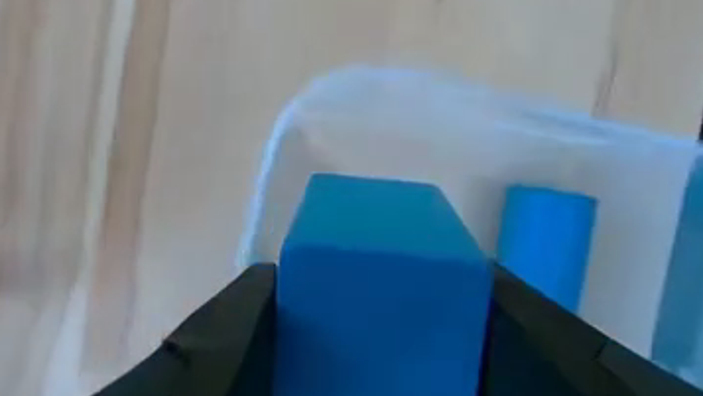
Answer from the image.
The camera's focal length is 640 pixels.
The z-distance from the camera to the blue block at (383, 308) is 3.5 inches.
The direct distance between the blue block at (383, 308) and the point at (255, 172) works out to 5.7 inches.
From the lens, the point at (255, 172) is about 8.9 inches away.
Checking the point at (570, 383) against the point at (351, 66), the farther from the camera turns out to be the point at (351, 66).
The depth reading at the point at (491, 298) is 3.6 inches.
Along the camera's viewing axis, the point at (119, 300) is 8.6 inches out.
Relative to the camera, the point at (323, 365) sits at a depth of 3.5 inches.
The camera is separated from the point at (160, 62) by 8.3 inches.
